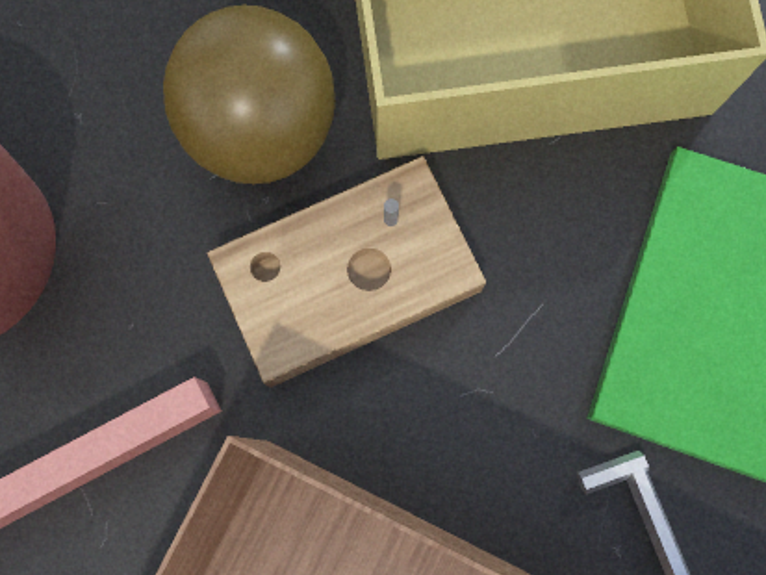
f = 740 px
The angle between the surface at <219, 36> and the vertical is 74°.
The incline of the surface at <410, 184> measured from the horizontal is 0°.
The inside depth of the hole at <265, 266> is 0.01m.
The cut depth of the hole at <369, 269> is 0.01m.
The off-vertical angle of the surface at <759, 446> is 90°.
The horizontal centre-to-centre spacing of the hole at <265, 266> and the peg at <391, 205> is 0.05m.
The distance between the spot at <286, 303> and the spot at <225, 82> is 0.09m.
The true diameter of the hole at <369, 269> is 0.02m.
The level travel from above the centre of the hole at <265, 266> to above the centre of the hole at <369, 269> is 0.04m.
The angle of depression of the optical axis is 77°.
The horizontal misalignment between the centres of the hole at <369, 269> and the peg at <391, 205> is 0.02m.
